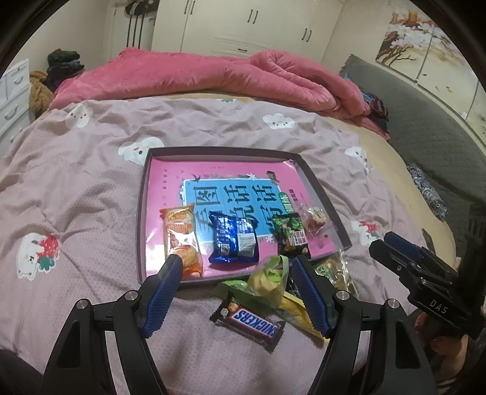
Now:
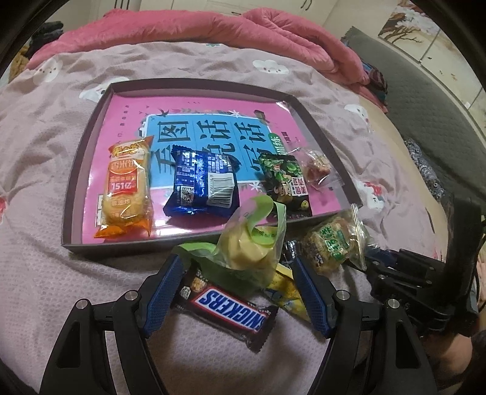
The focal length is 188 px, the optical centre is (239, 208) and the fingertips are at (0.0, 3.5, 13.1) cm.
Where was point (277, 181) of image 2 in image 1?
[284, 235]
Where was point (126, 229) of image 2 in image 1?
[185, 272]
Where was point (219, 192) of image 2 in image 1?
[245, 247]
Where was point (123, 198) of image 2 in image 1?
[181, 251]
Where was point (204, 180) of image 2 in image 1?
[235, 238]
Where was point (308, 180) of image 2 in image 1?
[308, 230]
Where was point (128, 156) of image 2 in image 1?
[180, 221]
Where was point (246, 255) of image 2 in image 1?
[265, 287]
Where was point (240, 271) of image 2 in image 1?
[260, 297]
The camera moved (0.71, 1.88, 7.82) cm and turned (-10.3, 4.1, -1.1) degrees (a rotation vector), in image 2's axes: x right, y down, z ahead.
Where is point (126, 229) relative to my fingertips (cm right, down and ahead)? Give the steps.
Match in image 1: (185, 272)
Lens distortion: too large to triangulate
Depth ≈ 11.7 cm
Right of the camera ≈ -8.1 cm
Down from the camera ≈ 1.6 cm
From the fingertips = (right, down, depth) - fingertips = (-8.1, 1.6, 11.7) - (0.0, 3.5, 13.1) = (-8.1, -1.9, -1.4) cm
Would closing now pinch that exact spot? no
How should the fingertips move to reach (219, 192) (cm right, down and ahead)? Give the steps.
Match in image 1: (245, 247)
Lens distortion: small
With the camera's turn undone = (245, 247) rotated by (10.3, -4.1, 1.1) degrees = (231, 213)
Shift in y = 213 - 192 = 21 px
Pixels from centre = 213 - 208 = 5 px
Depth = (focal length · move down - pixels from centre · move ahead) / shift = (188 · 1.88 - 5 · 7.82) / 21 = (353.44 - 39.1) / 21 = 314.34 / 21 = 15.0 cm
Right of the camera = (x - centre x) · depth / focal length = (219 - 239) · 15.0 / 188 = -1.6 cm
Down from the camera = (y - centre y) · depth / focal length = (192 - 208) · 15.0 / 188 = -1.3 cm
From the fingertips = (right, down, depth) - fingertips = (-1.6, -1.3, 15.0) - (0.0, 3.5, 13.1) = (-1.6, -4.8, 1.9) cm
Would closing now pinch that exact spot? no
